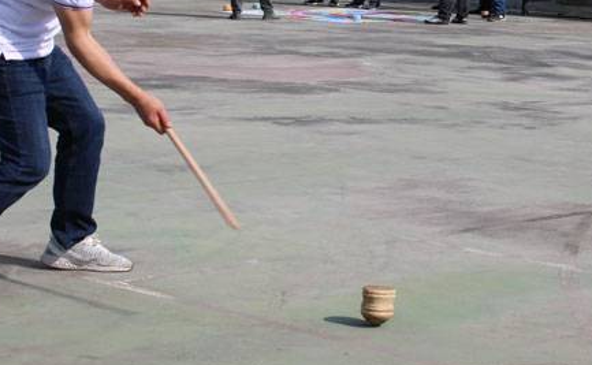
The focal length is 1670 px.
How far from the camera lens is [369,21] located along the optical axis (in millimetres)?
21123

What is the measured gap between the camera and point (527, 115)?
11.5 metres

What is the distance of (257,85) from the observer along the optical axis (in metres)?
12.9

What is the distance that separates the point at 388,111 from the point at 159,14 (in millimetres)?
10064

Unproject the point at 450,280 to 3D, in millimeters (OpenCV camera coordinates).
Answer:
(589, 375, 6384)

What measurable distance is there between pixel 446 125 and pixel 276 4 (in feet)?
45.7

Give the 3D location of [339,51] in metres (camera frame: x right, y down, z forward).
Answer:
(0.43, -1.28, 16.20)

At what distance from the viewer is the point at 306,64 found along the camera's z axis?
14670 mm

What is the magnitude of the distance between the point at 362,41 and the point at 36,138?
11.9 metres

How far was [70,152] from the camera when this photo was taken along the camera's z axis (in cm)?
623

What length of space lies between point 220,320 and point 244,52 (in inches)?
401

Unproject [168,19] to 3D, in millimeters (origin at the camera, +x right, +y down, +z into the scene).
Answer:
(-1540, -1969, 20145)

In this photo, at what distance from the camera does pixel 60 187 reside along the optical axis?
6.35m

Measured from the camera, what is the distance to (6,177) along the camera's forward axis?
5.83 meters

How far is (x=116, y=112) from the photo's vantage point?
36.2 ft

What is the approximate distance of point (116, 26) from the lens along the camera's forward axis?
732 inches
